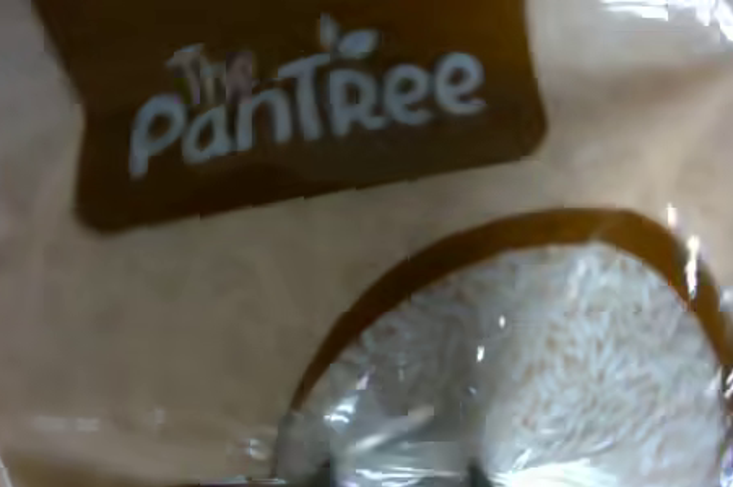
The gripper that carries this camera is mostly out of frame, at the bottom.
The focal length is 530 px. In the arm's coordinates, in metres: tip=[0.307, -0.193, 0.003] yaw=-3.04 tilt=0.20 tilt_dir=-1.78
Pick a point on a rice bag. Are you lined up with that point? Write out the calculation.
Rice bag: at (374, 293)
Where the gripper would land: (398, 448)
Gap right in the picture ≈ -0.005 m
Gap up in the picture ≈ 0.032 m
Picture right, in the arm's axes = (cos(yaw), sin(yaw)) = (cos(-3.04), sin(-3.04)) = (-0.995, -0.101)
Picture up, in the arm's axes = (-sin(yaw), cos(yaw)) = (0.101, -0.995)
Move = gap right × picture right + gap up × picture up = -0.005 × (-0.995, -0.101) + 0.032 × (0.101, -0.995) = (0.008, -0.031) m
New position = tip + move = (0.307, -0.193) + (0.008, -0.031) = (0.315, -0.224) m
Length of the move = √(0.008² + (-0.031)²) = 0.032 m
Lined up (within 0.02 m)? 0.032 ≥ 0.02, so no
